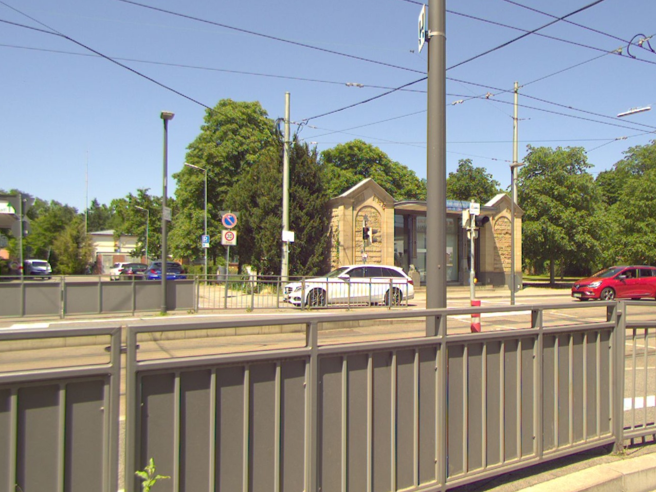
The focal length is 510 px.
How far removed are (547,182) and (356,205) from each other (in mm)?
16901

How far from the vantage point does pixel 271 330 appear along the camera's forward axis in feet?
35.8

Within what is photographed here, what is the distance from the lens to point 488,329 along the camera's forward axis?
10.8 metres

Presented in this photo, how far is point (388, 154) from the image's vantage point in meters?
45.8

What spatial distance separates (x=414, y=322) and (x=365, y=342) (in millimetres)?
3294

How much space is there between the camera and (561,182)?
32.1m

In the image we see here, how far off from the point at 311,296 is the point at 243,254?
960cm

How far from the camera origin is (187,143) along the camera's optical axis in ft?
136

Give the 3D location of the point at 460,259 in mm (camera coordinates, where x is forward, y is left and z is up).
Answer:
(27326, -7326, -715)

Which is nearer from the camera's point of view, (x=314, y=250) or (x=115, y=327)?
(x=115, y=327)

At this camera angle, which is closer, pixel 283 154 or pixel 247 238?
pixel 283 154

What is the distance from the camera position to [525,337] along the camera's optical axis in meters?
9.65

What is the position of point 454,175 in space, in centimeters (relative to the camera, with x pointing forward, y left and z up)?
(4097, -1044, 562)

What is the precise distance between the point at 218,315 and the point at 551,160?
28.8 meters

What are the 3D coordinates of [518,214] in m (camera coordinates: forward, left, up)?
(34.51, -13.42, 2.13)

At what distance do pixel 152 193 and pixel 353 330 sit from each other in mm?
55989

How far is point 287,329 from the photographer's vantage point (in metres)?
11.2

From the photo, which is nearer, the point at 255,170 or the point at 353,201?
the point at 353,201

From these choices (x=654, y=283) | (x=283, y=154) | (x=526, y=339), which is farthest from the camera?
(x=283, y=154)

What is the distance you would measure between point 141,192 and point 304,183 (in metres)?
41.1

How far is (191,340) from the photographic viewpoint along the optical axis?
9623 mm

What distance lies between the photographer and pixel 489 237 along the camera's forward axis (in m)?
28.2

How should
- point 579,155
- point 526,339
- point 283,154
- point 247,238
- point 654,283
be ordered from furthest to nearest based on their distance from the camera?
point 579,155 → point 247,238 → point 283,154 → point 654,283 → point 526,339
